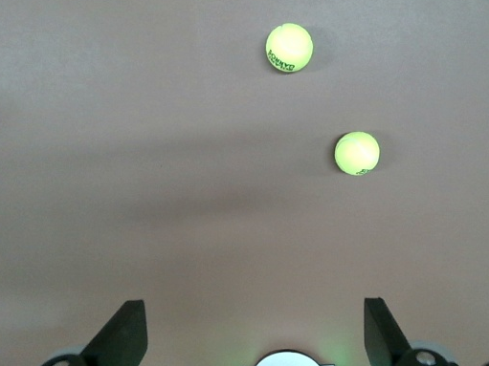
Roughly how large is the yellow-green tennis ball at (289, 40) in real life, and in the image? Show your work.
Physical size: about 6.7 cm
Edge pixels: (289, 23), (289, 72)
Size in pixels = 72 - 23 = 49 px
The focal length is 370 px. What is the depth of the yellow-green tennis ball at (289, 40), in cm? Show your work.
Depth = focal length * physical size / size in pixels = 370 * 6.7 / 49 = 50.6 cm
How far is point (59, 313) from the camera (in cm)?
71.3
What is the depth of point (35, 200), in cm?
65.0
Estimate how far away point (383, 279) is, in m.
0.67
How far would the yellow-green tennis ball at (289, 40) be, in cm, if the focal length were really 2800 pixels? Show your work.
Depth = focal length * physical size / size in pixels = 2800 * 6.7 / 49 = 382.9 cm
